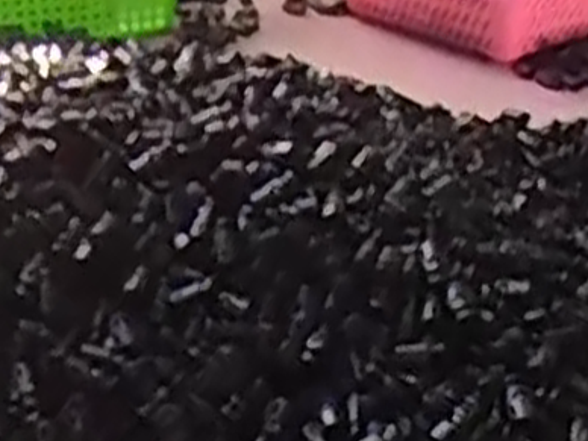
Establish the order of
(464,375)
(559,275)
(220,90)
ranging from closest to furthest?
(464,375)
(559,275)
(220,90)

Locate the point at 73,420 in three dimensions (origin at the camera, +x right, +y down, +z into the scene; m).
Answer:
(-0.111, 0.101, 0.593)

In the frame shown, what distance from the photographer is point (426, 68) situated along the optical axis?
3.882ft

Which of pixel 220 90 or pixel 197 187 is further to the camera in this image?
pixel 220 90

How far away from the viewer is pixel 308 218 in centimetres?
62.8

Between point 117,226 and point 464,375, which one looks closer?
point 464,375

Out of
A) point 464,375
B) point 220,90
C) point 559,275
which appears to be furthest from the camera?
point 220,90

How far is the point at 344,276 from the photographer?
1.956ft

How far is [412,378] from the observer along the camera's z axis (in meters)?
0.564

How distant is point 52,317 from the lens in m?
0.618

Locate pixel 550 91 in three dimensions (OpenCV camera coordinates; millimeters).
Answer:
(244, -123, 1095)

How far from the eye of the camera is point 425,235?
2.050ft

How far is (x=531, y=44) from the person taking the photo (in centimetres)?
113.6

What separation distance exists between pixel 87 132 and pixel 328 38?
0.639 m

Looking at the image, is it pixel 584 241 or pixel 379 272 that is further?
pixel 584 241

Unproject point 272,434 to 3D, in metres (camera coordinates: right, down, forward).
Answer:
(-0.011, 0.105, 0.572)

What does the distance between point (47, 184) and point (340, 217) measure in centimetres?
16.4

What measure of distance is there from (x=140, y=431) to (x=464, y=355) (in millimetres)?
168

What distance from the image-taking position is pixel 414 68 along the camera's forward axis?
1.197 m

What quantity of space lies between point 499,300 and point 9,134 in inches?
12.00

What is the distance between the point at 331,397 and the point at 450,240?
113mm

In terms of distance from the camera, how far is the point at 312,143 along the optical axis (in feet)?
2.283

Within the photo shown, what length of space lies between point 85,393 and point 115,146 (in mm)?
156
